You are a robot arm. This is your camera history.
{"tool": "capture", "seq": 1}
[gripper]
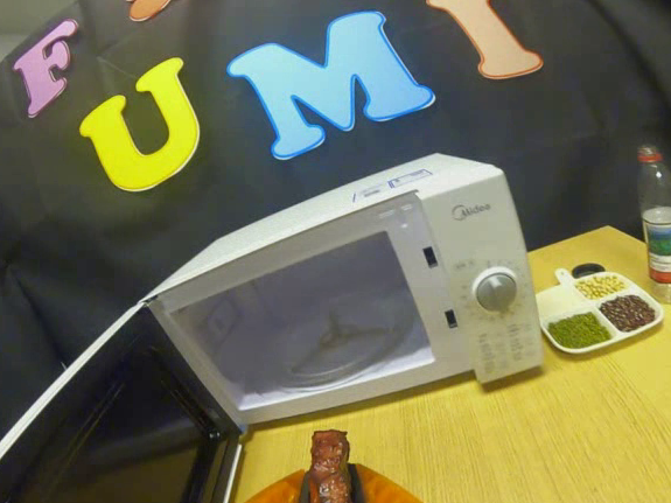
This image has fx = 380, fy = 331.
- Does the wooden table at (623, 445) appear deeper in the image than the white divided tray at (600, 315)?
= No.
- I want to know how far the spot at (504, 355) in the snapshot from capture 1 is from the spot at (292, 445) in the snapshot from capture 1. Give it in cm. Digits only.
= 26.5
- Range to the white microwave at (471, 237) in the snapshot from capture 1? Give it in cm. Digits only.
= 30.4
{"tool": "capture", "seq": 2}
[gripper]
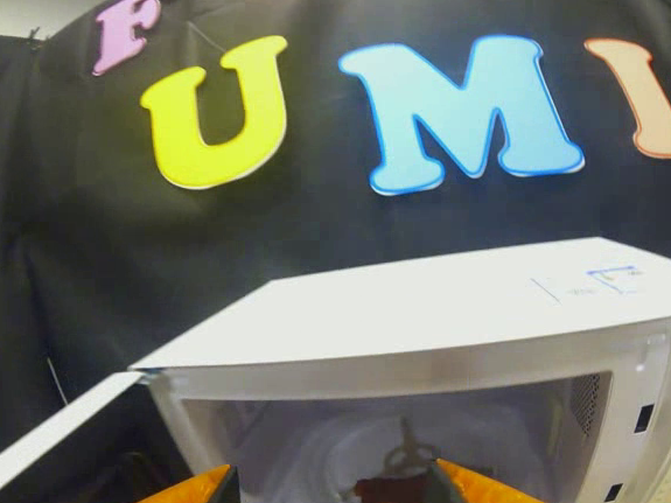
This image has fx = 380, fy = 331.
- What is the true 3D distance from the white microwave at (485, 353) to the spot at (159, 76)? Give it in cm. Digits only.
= 81.7
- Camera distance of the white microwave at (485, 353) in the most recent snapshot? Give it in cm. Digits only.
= 13.6
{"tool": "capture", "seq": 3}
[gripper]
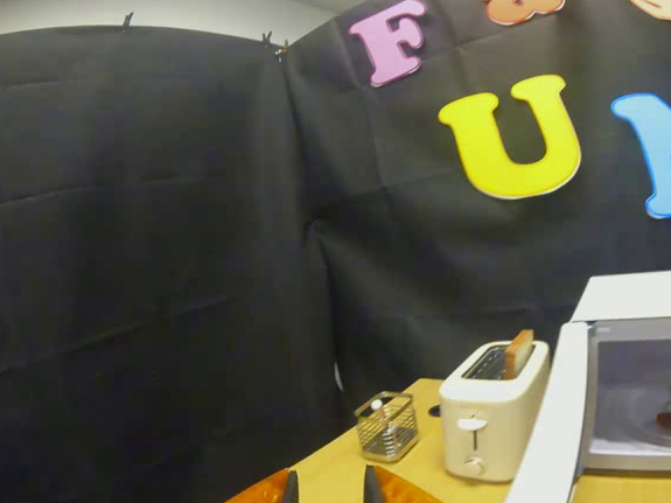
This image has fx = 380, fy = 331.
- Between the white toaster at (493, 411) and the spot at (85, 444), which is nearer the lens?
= white toaster at (493, 411)
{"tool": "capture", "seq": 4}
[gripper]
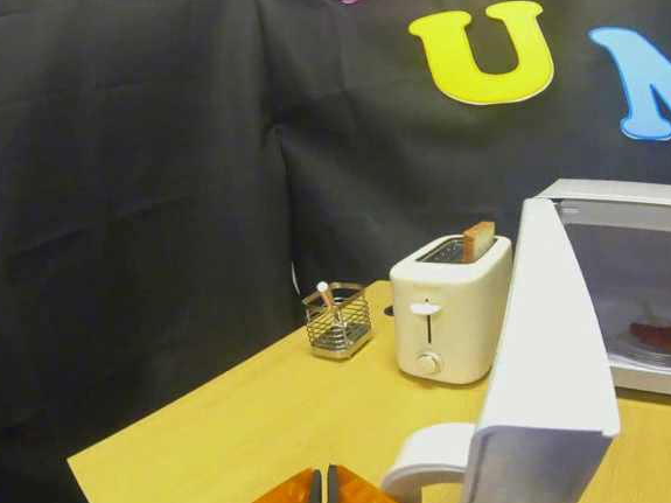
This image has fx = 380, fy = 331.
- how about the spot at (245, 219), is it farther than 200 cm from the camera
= No.
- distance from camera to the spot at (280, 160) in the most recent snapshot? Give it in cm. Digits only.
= 102.5
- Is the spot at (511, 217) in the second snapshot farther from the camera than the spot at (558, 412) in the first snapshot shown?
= Yes.
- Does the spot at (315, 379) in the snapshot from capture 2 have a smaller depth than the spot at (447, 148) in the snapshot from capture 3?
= Yes.
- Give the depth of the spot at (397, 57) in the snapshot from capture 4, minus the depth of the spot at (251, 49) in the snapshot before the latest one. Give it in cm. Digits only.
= -28.1
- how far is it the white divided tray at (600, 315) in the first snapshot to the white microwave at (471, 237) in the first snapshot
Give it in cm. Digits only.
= 23.0
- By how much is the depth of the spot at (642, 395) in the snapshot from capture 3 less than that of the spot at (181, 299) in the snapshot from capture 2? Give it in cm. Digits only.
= 25.3
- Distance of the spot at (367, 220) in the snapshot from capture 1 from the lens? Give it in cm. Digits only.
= 32.7
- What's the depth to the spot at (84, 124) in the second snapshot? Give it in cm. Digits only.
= 68.6
